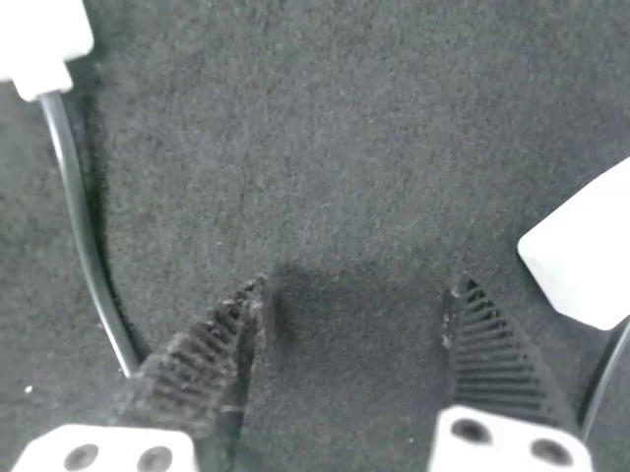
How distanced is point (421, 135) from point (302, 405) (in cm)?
8.9

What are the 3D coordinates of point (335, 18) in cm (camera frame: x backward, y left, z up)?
(-12.3, -0.7, 5.8)

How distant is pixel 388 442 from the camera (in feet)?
0.47

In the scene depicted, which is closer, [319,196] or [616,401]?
[319,196]

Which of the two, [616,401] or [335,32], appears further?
[616,401]

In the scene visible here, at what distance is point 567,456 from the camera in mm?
67

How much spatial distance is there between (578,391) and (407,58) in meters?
0.12

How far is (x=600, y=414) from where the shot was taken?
150 millimetres

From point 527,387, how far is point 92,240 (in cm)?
11.0

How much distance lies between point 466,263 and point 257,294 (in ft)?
0.22

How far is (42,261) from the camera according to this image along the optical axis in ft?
0.40

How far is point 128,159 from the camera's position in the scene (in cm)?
12.2

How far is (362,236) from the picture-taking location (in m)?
0.13

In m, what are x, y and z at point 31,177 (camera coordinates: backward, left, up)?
(-0.119, 0.074, 0.014)

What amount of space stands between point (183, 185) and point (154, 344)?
0.05m

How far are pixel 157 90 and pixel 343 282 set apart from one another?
0.07m

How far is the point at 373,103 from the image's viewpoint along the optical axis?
128 mm

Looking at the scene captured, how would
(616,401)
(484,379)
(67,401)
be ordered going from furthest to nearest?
(616,401), (67,401), (484,379)

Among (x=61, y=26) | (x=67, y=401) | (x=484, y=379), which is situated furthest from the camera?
(x=67, y=401)

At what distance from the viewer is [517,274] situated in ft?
0.46

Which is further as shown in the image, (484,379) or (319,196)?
(319,196)

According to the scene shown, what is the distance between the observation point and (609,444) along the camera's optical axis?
15.2 centimetres

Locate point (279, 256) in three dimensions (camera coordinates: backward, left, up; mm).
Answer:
(-130, 9, -8)
